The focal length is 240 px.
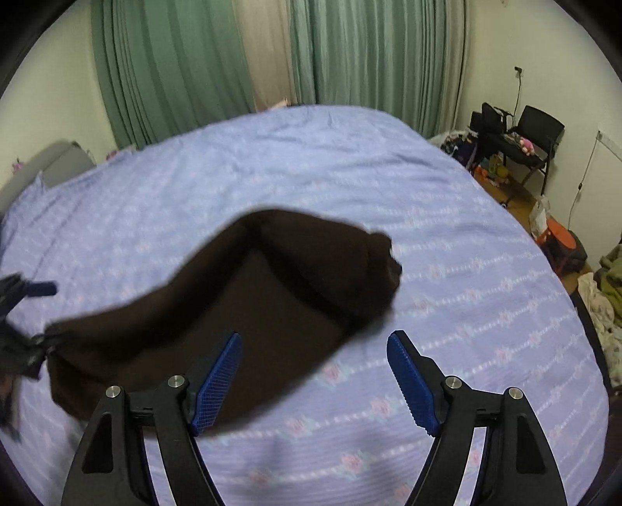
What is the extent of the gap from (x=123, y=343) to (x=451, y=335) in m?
0.38

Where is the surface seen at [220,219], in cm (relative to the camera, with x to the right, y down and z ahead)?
(-16.3, -8.1, 38.9)

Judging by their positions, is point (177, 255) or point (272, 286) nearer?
point (272, 286)

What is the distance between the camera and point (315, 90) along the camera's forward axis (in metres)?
1.51

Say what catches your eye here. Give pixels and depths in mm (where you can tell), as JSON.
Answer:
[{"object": "grey headboard", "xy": [58, 164]}, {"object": "pants", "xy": [249, 308], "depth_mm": 246}, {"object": "sheet", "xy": [447, 280], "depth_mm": 293}]

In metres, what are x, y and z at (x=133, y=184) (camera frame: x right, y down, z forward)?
(-0.565, -0.257, 0.562)

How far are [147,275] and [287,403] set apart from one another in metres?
0.29

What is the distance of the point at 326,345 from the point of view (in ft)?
0.79

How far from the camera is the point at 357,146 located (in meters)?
0.59

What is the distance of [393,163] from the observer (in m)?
0.52

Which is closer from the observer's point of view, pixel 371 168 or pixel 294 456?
pixel 294 456

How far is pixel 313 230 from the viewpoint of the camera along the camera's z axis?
0.749ft

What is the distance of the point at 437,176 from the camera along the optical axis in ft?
1.64

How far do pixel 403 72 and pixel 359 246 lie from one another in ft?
6.78

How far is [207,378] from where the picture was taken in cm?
7.1

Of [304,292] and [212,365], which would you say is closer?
[212,365]

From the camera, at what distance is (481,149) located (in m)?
1.46

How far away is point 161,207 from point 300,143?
0.41 metres
